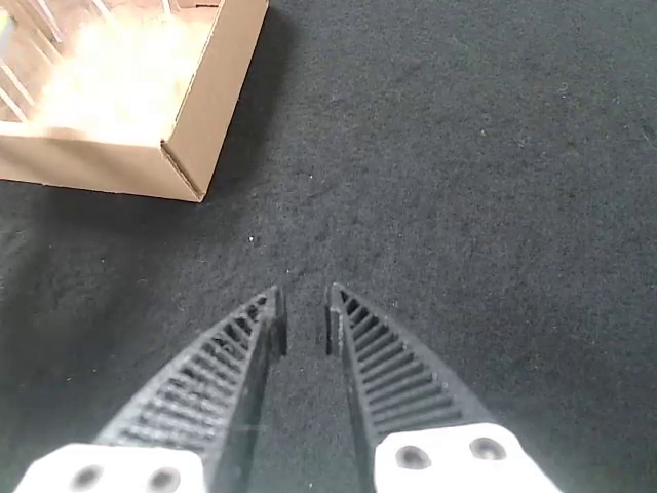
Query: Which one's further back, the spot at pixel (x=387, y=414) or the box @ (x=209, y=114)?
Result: box @ (x=209, y=114)
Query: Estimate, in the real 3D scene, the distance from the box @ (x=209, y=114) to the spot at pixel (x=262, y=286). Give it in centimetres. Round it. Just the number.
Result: 10
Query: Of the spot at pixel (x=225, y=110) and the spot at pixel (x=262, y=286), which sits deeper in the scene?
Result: spot at pixel (x=225, y=110)
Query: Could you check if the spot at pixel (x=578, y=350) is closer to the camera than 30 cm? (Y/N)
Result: Y
